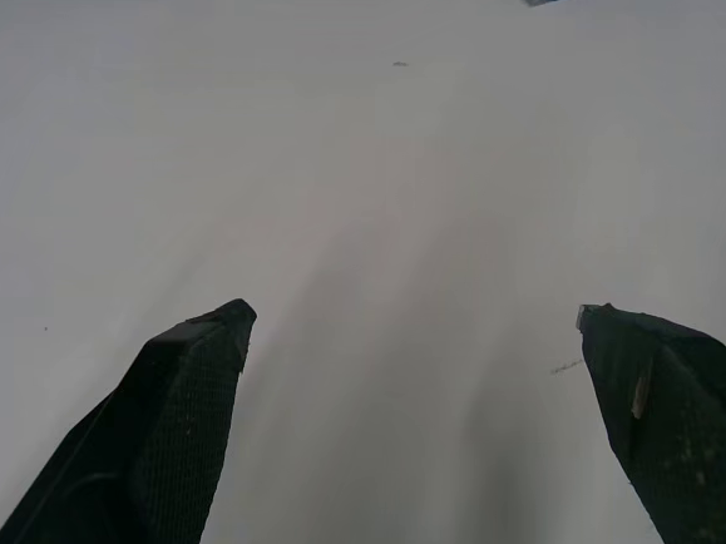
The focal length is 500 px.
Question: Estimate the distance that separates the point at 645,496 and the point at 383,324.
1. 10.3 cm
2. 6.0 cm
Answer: 1

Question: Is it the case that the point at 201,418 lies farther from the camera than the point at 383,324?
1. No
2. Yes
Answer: 1

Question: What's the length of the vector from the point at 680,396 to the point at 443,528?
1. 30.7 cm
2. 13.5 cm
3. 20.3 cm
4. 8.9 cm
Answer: 4

